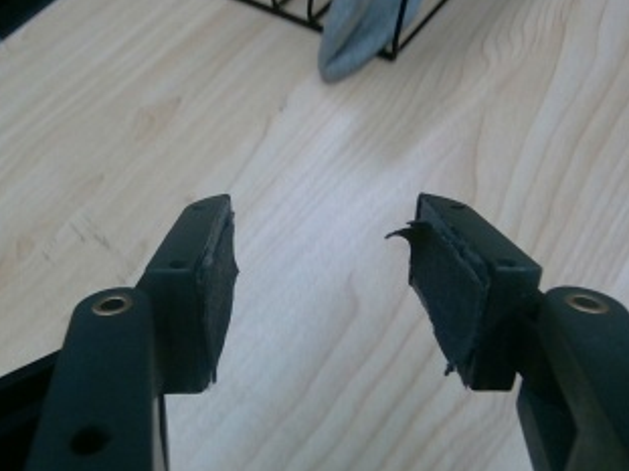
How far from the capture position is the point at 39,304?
21.7 cm

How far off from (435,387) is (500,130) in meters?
0.130

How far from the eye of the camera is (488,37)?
0.253 metres

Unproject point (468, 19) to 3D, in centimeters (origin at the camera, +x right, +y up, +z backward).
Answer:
(9.0, 12.8, -26.2)

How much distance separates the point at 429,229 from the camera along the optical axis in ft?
0.340

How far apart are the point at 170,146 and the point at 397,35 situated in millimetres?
144

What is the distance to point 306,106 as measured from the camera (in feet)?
0.824

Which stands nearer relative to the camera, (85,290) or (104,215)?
(85,290)

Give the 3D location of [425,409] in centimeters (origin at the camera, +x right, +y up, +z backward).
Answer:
(4.2, -6.6, -16.9)

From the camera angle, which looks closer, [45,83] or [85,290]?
[85,290]

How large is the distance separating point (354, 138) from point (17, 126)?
0.748 feet

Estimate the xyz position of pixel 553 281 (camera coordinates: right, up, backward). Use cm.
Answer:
(9.8, -1.9, -18.5)

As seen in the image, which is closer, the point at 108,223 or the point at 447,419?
the point at 447,419

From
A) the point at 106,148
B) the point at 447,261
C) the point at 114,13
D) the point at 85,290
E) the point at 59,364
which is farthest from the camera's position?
the point at 114,13

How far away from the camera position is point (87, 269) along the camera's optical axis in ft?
0.728

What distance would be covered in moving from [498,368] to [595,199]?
150mm

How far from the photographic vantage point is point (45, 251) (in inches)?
9.12

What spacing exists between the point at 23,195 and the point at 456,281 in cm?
26.4

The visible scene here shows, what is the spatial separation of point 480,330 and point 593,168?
0.164 meters

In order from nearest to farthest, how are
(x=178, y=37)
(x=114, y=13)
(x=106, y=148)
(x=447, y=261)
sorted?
1. (x=447, y=261)
2. (x=106, y=148)
3. (x=178, y=37)
4. (x=114, y=13)

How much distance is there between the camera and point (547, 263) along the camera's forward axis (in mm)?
188

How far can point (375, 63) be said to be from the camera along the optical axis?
25.8 cm

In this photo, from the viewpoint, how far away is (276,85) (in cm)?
26.3
